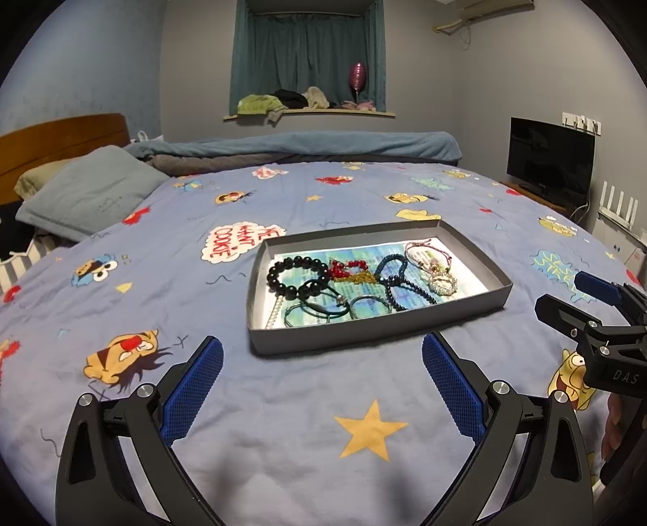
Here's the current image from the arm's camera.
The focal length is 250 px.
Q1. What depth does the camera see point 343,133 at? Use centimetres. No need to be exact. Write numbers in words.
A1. one hundred sixteen centimetres

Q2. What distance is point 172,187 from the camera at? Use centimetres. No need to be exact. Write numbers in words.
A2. eighty-one centimetres

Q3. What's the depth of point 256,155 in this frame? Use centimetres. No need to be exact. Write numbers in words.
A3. one hundred seven centimetres

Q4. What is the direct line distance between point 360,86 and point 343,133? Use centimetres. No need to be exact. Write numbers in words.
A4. one hundred seventy-five centimetres

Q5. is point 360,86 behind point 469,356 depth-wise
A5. yep

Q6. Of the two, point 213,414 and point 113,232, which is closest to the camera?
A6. point 213,414

